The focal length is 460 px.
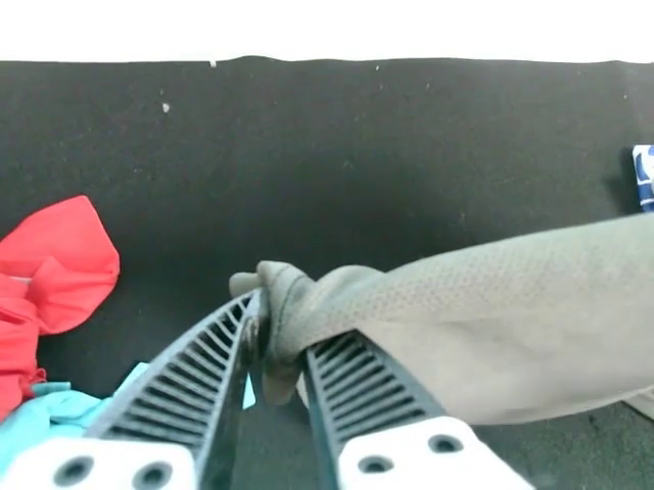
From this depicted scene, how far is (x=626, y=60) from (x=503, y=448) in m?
0.434

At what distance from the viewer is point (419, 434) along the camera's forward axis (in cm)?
7.7

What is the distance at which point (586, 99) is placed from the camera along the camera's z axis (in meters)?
0.496

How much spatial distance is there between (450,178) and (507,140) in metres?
0.075

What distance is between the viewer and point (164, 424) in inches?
3.23

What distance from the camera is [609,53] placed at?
0.514 meters

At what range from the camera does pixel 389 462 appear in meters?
0.072

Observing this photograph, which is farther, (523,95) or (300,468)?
(523,95)

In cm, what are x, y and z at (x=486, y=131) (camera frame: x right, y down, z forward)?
(18.6, -11.8, 50.9)

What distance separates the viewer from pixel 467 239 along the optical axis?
0.447 meters

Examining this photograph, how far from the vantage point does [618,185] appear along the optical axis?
1.405 ft

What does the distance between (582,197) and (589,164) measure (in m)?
0.041

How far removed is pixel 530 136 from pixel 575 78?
9.5 cm

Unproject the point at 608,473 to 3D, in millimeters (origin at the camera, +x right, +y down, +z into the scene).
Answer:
(199, 160, 315)

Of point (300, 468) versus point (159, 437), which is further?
point (300, 468)

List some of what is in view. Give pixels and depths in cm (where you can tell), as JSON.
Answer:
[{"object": "red shirt", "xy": [46, 282]}, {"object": "teal shirt", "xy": [51, 419]}, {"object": "blue-and-white patterned cloth", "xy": [644, 175], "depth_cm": 42.2}]

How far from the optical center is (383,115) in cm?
52.6

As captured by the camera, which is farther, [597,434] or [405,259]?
[405,259]
